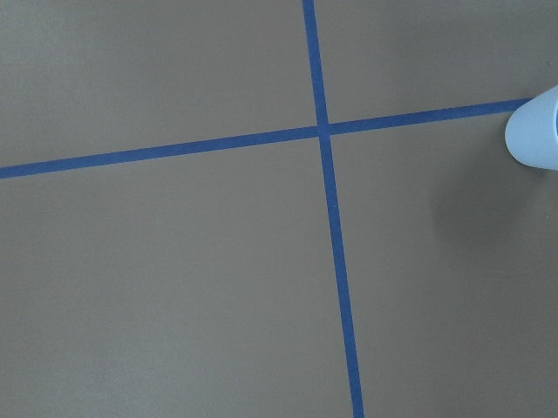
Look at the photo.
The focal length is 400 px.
Prompt: Depth of pixel column 398, row 374 from the viewer?
Response: 37.9 centimeters

Prompt: Report the point-to-point distance between pixel column 185, row 65 and pixel column 549, row 253.
Response: 37.5 centimeters

Prompt: Camera-to-pixel column 51, row 180 range?
Response: 37.2 centimeters

